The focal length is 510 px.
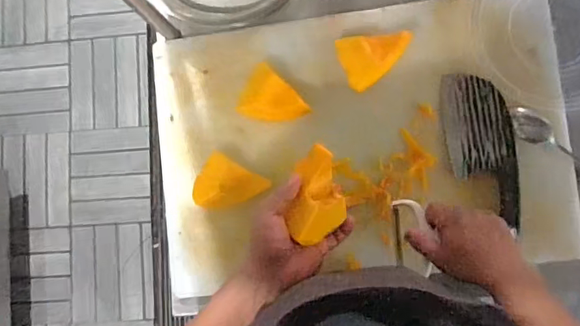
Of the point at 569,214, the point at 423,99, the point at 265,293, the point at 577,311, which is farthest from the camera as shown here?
the point at 577,311

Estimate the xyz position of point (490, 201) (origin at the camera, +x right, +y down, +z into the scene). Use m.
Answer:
(0.283, 0.054, 0.710)

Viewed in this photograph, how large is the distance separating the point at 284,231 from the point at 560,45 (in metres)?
0.520

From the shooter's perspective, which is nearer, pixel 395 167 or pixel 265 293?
pixel 265 293

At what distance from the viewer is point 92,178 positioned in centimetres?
168.9

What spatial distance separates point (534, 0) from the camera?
726 mm

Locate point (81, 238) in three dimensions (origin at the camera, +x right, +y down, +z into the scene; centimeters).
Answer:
(-65.4, 24.3, 165.2)

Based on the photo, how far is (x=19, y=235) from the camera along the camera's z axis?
165.2 centimetres

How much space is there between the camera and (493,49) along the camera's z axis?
2.455 feet

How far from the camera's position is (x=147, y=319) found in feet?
5.192

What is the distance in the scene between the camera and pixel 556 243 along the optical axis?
2.326 feet

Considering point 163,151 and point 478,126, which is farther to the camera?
point 163,151

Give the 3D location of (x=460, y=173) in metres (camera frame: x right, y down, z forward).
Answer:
(0.246, 0.015, 0.729)

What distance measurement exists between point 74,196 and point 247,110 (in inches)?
45.32

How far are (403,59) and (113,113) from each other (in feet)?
3.875

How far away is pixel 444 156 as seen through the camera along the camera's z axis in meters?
0.740

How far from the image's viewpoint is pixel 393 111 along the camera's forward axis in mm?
795

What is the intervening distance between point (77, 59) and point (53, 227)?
0.553 m

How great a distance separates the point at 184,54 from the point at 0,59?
4.255ft

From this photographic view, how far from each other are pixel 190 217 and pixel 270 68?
255mm

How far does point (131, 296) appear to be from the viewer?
1600 millimetres

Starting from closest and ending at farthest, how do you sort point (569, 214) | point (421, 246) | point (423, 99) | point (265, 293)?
point (265, 293) → point (421, 246) → point (569, 214) → point (423, 99)

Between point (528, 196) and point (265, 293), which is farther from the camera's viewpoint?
point (528, 196)
